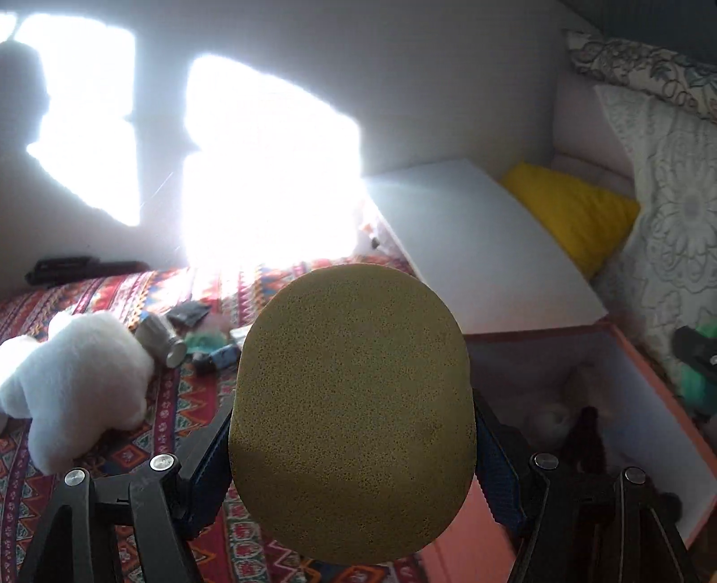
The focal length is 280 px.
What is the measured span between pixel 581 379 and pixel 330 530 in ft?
1.444

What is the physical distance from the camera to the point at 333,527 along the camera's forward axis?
2.83 inches

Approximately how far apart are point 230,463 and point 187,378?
0.882 feet

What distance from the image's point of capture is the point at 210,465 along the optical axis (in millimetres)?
69

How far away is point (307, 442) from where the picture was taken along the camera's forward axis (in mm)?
78

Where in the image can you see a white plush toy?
(76, 386)

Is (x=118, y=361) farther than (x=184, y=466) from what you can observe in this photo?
Yes

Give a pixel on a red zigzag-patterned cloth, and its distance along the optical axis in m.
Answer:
(188, 399), 0.271 m

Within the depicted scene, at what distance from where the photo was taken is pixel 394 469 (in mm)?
76

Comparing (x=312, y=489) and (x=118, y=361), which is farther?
(x=118, y=361)

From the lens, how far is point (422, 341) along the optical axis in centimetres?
9.0

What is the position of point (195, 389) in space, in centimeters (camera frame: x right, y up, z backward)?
(-18.2, -10.3, -28.4)

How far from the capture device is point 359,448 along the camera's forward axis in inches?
3.07

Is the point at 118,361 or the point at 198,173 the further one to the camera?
the point at 198,173

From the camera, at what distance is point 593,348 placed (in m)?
0.350

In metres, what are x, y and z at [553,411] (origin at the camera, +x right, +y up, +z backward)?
(0.251, -0.145, -0.292)

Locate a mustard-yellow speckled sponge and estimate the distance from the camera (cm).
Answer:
(354,413), 8.1 cm

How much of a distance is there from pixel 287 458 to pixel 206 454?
0.025 metres

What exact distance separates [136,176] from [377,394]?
56.6cm

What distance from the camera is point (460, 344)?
0.092 metres
